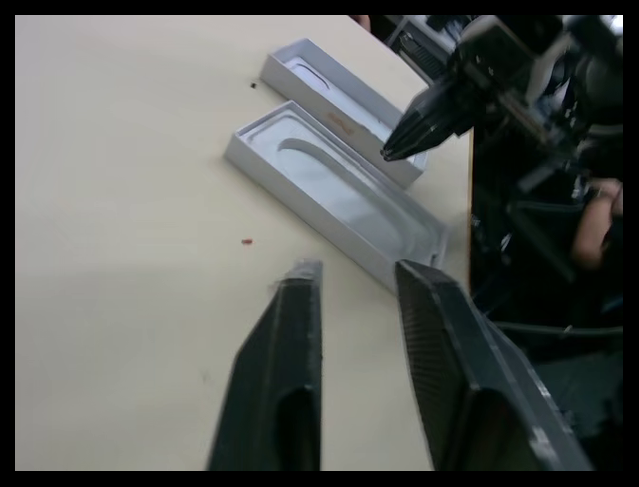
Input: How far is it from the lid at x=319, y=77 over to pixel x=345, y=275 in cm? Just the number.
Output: 24.7
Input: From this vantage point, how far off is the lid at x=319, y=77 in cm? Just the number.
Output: 39.0
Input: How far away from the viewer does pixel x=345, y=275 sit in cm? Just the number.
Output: 23.9
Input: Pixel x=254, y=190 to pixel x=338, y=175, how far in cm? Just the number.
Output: 9.2
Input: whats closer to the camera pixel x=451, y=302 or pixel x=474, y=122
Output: pixel x=451, y=302
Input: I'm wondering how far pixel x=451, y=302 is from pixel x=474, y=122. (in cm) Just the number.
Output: 19.3
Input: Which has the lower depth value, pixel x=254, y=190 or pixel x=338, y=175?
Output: pixel x=254, y=190
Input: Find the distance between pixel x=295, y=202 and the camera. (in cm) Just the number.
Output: 24.8
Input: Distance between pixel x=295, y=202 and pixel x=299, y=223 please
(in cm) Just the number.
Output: 1.4
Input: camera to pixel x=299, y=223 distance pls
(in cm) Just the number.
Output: 24.5
